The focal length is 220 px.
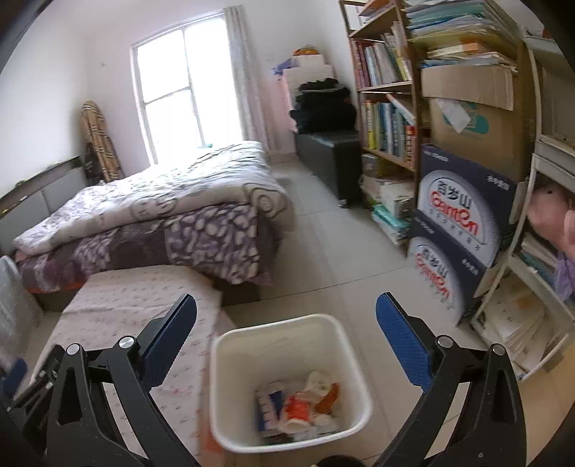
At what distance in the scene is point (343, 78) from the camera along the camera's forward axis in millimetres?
1493

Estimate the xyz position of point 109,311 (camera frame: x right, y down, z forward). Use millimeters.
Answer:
(-460, 197, 409)

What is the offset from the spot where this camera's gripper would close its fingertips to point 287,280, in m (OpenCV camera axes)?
(-0.003, 0.136, 0.708)

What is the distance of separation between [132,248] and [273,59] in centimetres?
234.9

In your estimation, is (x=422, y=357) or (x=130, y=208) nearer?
(x=422, y=357)

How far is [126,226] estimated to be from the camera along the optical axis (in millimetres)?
637

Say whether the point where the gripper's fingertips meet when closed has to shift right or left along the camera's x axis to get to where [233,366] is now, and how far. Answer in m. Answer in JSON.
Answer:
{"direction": "left", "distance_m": 0.103}

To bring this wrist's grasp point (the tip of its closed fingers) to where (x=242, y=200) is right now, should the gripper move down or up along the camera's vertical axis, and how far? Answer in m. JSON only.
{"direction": "up", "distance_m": 0.139}

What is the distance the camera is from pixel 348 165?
1.10 metres

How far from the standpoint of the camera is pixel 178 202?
2.059 ft

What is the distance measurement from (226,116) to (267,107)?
49.4cm

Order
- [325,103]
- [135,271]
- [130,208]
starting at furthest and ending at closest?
[325,103] → [130,208] → [135,271]

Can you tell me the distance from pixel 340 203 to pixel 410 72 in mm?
870

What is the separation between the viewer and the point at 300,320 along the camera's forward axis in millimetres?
367

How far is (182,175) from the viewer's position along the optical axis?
1.00 meters

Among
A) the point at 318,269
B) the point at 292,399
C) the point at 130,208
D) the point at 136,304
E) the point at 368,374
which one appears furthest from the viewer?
the point at 318,269

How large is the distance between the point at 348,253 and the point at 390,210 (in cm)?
25.5

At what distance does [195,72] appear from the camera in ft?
6.19

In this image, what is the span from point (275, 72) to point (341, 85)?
0.63m

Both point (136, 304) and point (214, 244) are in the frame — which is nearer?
point (136, 304)

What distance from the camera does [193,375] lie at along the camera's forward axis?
0.930ft

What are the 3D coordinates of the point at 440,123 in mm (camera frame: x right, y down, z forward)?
(433, -318, 458)

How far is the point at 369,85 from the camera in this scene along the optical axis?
31.20 inches

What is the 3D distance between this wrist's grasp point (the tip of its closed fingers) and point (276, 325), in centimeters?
26.6

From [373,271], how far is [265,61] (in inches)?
92.36

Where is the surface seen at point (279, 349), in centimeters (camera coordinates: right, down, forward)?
(-1.7, 22.2, 39.1)
